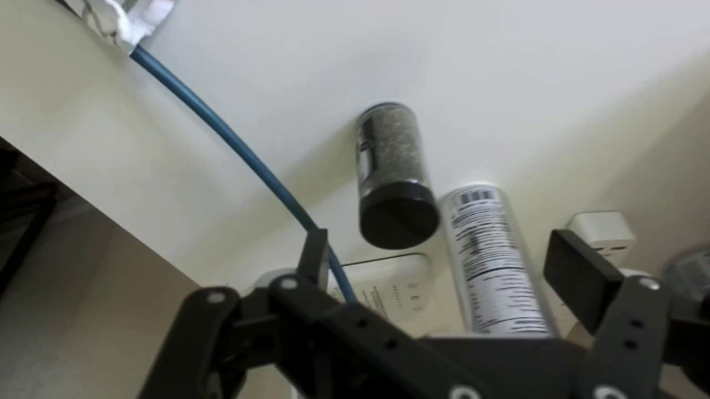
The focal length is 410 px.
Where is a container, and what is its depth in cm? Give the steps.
Pixel: (391, 149)
Edge pixels: (358, 184), (425, 168)
Span in the image = sqrt((425 - 358)**2 + (184 - 168)**2) = 69 px
Physical span ~ 3.8 cm
Distance from the camera = focal length * physical span / span in the image = 410 * 3.8 / 69 = 22.6 cm
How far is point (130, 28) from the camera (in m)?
0.185
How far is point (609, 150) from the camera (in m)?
0.308
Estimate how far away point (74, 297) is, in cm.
96.2
